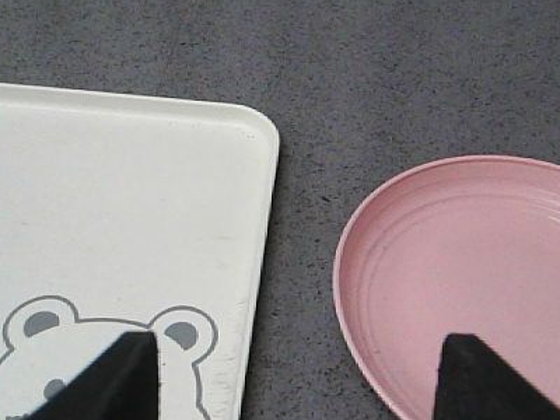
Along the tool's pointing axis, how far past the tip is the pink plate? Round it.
Approximately 10 inches.
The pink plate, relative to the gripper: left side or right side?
Right, no doubt.
